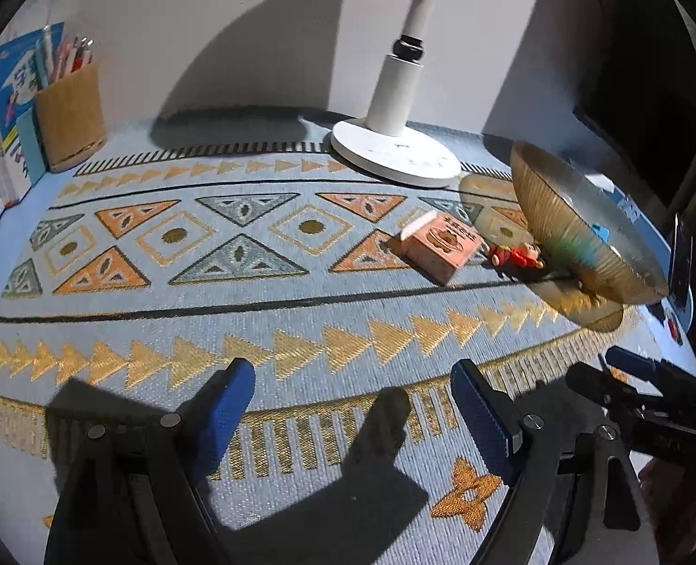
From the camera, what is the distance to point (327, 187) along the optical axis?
9.42 inches

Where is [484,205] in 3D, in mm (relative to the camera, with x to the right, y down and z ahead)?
(153, -86, 288)

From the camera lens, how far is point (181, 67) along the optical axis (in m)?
0.239

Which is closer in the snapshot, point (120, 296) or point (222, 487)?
point (222, 487)

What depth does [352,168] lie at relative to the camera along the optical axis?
27.2cm

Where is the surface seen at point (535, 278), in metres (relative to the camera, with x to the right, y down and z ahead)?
(0.170, -0.004, 0.223)

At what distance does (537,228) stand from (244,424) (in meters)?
0.282

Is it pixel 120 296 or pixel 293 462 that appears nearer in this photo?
pixel 293 462

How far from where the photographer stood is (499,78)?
1.082 feet

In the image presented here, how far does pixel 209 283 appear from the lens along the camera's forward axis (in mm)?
154

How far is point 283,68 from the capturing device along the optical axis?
28.4cm

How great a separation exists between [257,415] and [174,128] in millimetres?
349

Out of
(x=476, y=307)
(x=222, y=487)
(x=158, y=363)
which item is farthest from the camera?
(x=476, y=307)

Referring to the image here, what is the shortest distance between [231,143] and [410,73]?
21.3cm

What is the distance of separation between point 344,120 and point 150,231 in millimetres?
296

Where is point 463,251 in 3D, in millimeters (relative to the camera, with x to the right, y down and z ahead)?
(80, -22, 188)

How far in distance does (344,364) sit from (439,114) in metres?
0.410

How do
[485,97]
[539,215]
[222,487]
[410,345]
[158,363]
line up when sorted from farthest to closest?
[485,97]
[539,215]
[410,345]
[158,363]
[222,487]

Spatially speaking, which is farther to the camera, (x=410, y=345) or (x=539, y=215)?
(x=539, y=215)

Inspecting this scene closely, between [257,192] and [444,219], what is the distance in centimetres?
15.0

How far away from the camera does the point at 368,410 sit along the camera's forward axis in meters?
0.126

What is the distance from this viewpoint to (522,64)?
0.999 feet

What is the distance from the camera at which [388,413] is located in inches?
4.99
